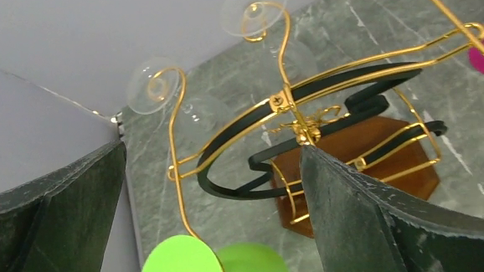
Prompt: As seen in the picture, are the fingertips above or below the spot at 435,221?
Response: Above

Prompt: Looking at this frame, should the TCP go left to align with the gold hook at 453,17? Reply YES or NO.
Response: NO

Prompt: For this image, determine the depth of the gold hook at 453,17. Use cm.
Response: Around 22.9 cm

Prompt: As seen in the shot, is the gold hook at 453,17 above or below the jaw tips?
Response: Above

